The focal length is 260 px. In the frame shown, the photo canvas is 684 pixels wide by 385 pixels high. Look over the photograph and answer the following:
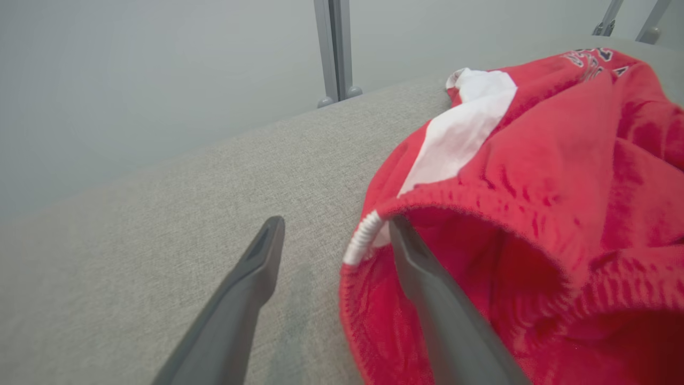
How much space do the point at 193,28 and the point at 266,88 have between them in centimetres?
14.0

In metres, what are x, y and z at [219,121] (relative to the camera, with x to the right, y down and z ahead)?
(-0.224, -0.154, 0.482)

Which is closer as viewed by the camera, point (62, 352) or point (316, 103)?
point (62, 352)

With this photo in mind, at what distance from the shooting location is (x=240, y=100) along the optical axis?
47.7cm

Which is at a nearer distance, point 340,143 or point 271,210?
point 271,210

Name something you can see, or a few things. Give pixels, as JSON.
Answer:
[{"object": "garment", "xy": [535, 176]}]

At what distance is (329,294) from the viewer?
120 millimetres

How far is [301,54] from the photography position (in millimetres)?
482

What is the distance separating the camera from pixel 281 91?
50.3cm

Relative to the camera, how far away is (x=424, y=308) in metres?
0.070

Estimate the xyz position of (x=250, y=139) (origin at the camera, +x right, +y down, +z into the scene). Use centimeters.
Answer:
(-8.5, -6.1, 24.7)

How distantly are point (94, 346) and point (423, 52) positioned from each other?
2.331 ft

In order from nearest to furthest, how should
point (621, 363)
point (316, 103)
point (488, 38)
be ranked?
point (621, 363), point (316, 103), point (488, 38)

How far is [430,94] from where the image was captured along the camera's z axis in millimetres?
261

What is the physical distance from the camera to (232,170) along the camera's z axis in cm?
20.7

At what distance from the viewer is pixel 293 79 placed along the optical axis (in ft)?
1.642

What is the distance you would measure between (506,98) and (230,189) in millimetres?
187

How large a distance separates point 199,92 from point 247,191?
362mm
